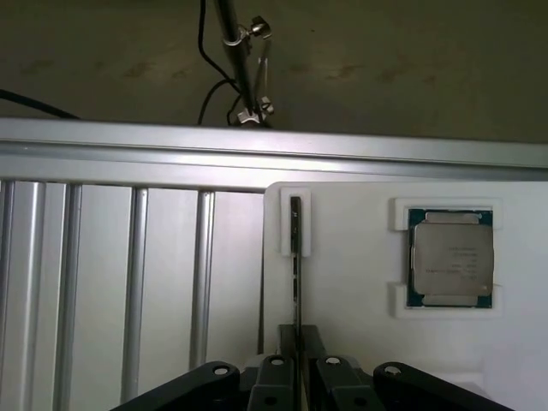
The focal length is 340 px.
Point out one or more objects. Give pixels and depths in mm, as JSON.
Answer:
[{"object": "processor chip", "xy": [451, 256], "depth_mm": 176}, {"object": "white tray", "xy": [360, 342], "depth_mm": 188}, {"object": "ram", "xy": [294, 256], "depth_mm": 174}]

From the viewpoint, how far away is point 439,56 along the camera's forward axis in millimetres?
1101

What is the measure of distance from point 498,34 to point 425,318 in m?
1.31

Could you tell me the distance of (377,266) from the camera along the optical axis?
189mm

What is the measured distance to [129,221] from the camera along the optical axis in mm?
200

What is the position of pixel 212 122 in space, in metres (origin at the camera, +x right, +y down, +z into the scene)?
(-0.194, -0.278, 1.080)

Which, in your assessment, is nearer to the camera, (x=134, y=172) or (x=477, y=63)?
(x=134, y=172)

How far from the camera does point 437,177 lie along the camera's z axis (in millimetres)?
203

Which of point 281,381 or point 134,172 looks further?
point 134,172

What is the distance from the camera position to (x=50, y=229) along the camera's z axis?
0.20 metres

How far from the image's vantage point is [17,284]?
19.9cm

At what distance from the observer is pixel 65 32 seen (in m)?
1.11

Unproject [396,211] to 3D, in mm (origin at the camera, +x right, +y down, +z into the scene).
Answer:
(67, 1, 183)

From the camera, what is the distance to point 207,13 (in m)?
1.10

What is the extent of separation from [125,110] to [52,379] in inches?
41.02

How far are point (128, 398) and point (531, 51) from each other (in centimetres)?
145.4

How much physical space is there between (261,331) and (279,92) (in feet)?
3.27

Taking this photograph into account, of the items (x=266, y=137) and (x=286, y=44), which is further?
(x=286, y=44)
